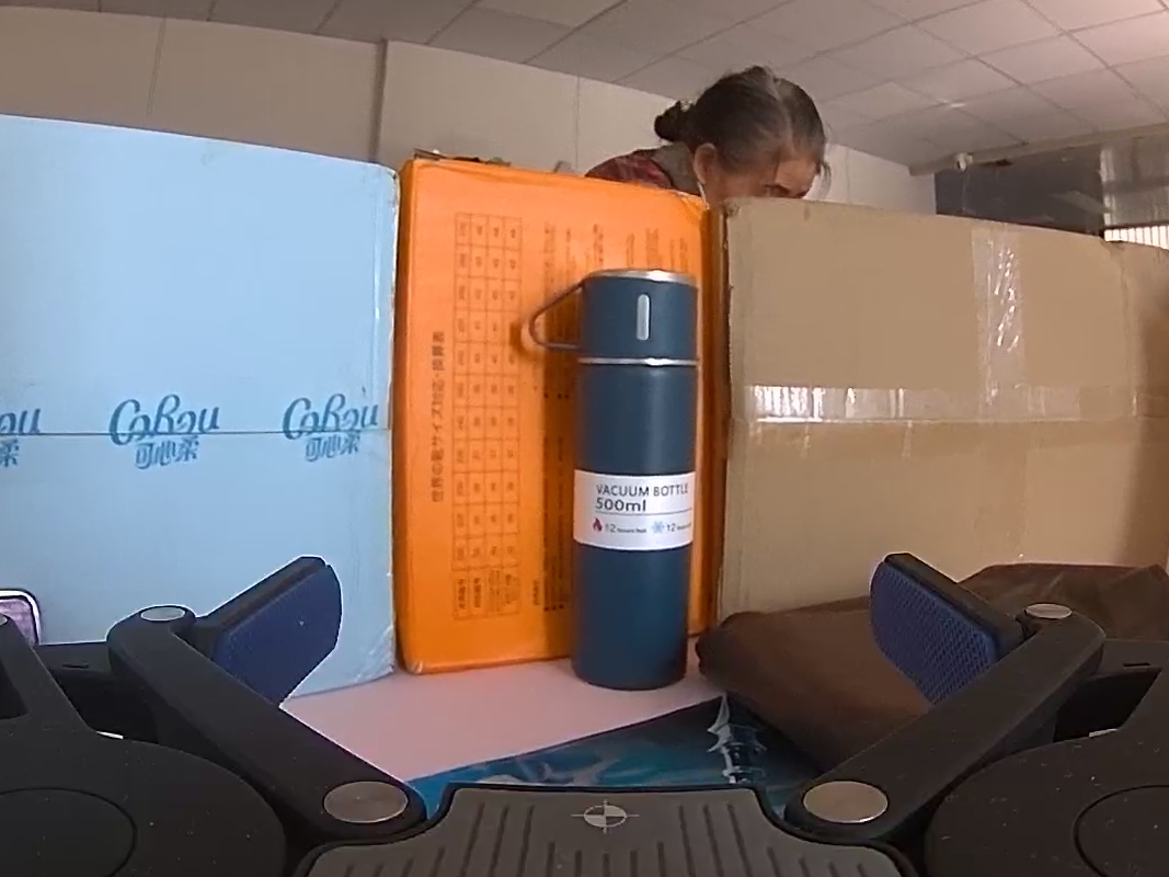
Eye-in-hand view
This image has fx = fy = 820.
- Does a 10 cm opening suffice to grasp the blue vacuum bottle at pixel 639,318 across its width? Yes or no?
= Yes
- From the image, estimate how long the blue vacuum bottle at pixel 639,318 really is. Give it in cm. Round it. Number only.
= 23
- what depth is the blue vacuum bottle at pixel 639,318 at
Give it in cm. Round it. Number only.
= 42
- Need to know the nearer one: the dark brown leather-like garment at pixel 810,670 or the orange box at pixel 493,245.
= dark brown leather-like garment
